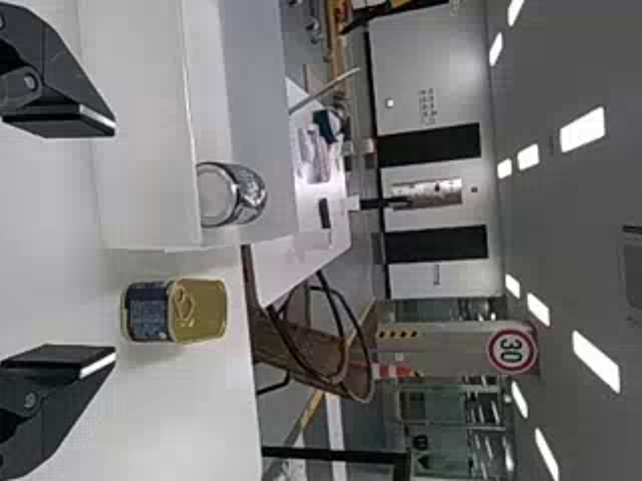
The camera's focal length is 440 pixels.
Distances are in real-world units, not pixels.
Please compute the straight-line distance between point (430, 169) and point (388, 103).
around 4.7 ft

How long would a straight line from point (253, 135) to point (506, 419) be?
around 30.8 ft

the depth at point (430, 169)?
around 26.4 ft

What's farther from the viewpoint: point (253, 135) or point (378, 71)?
point (378, 71)

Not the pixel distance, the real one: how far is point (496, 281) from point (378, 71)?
around 14.7 ft

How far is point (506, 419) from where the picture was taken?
around 27.7 ft

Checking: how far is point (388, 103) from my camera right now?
around 25.6 ft

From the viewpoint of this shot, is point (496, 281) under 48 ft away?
yes

